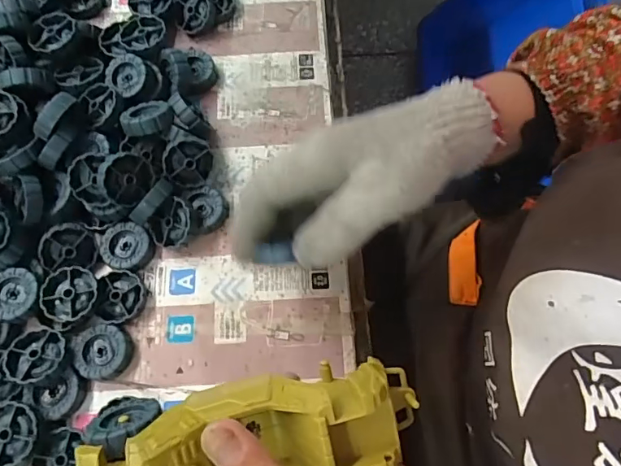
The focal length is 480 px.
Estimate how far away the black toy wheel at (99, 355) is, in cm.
34.7
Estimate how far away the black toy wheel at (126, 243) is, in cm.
37.4
